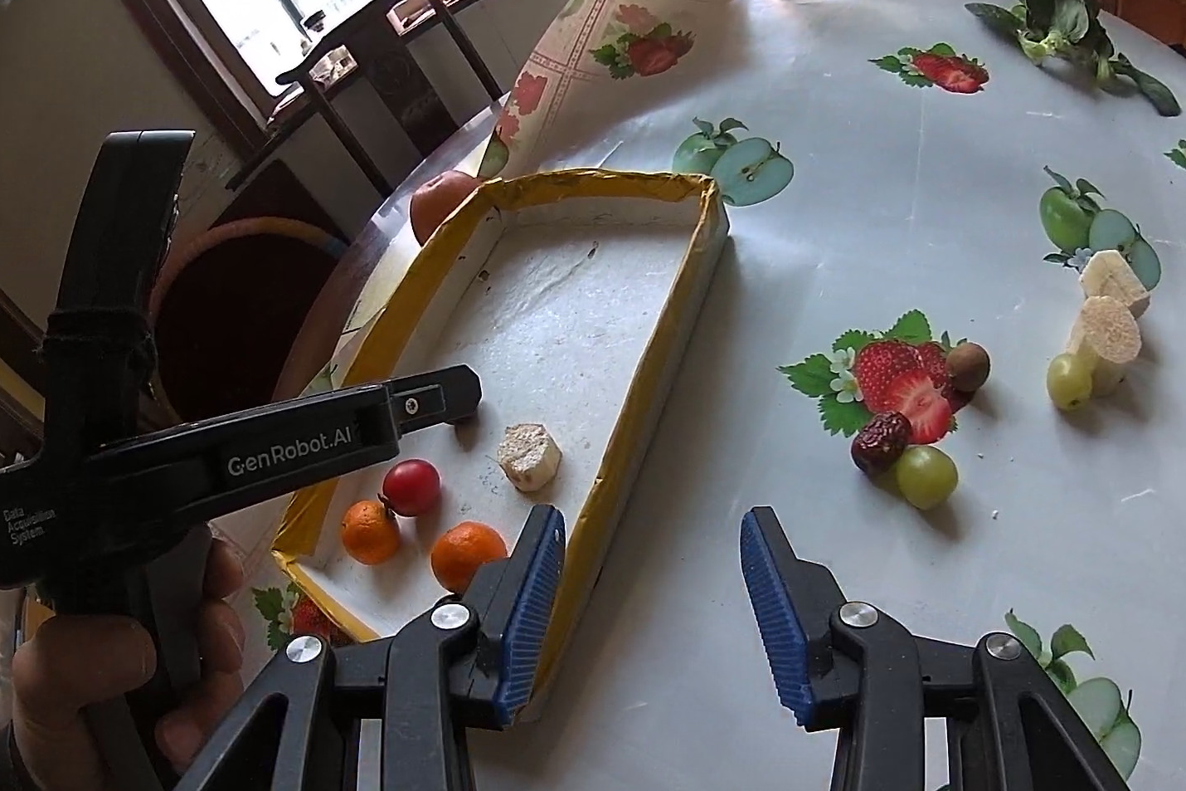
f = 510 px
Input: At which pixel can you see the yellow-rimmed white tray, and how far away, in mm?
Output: <652, 348>, 218 millimeters
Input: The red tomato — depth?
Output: The depth is 244 millimeters.
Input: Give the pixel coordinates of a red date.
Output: <882, 441>
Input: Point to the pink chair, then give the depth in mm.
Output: I'd need a view that shows the pink chair, and this one doesn't.
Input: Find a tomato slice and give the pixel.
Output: There isn't a tomato slice in this view.
